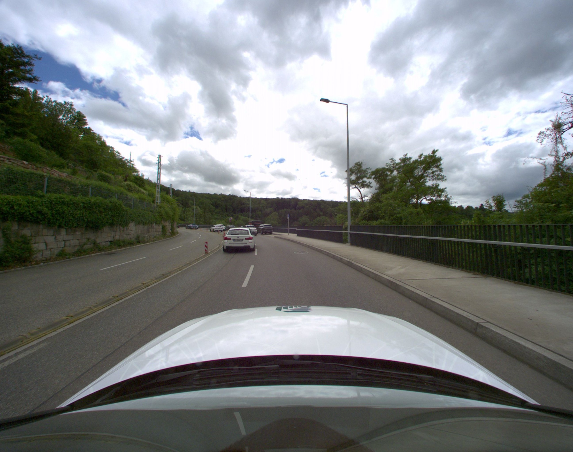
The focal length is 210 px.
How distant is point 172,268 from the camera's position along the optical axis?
8.25m

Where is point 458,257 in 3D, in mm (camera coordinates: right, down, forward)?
(4991, 974, 6386)

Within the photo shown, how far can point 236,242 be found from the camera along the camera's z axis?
1164 cm

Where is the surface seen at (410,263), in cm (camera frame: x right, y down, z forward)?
(403, 130, 718)

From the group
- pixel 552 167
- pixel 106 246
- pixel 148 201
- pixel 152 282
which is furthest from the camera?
pixel 148 201

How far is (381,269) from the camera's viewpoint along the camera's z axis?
639 cm

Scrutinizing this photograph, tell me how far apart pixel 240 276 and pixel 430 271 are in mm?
5518

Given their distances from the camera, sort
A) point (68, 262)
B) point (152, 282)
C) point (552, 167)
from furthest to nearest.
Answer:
point (68, 262)
point (552, 167)
point (152, 282)

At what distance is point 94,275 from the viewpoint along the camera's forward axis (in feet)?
23.9

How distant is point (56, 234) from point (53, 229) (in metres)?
0.22

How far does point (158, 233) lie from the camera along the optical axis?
73.0 ft

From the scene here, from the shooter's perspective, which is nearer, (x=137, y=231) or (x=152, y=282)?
(x=152, y=282)

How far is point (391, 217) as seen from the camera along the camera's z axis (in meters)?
14.2

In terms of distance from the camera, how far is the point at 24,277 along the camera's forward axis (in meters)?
7.11

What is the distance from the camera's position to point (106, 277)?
6.96m

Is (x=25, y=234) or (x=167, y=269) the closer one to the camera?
(x=167, y=269)

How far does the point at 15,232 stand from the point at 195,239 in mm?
15345

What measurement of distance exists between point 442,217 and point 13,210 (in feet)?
81.6

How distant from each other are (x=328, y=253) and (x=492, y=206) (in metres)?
6.97

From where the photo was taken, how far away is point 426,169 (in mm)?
15943

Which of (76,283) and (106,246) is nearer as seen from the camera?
(76,283)

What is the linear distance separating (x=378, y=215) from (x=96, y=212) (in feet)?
68.2

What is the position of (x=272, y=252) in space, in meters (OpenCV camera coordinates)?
(-1.03, 1.57, 12.20)
